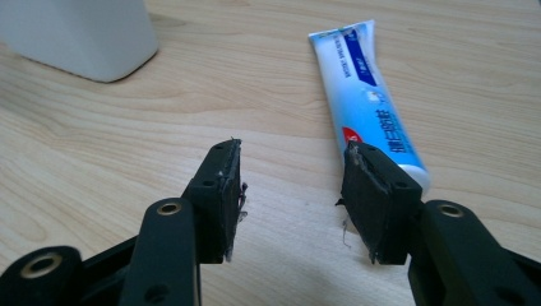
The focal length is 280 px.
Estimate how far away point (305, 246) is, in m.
0.140
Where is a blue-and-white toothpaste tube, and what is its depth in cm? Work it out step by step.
Location: (365, 115)
Edge pixels: (334, 125), (392, 105)
Apparent span = √((392 − 334)² + (125 − 105)²) = 61 px
Real span ≈ 3.4 cm
Depth = focal length × real span / apparent span = 280 × 3.4 / 61 = 15.6 cm
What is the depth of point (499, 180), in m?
0.159
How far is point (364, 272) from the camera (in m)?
0.131
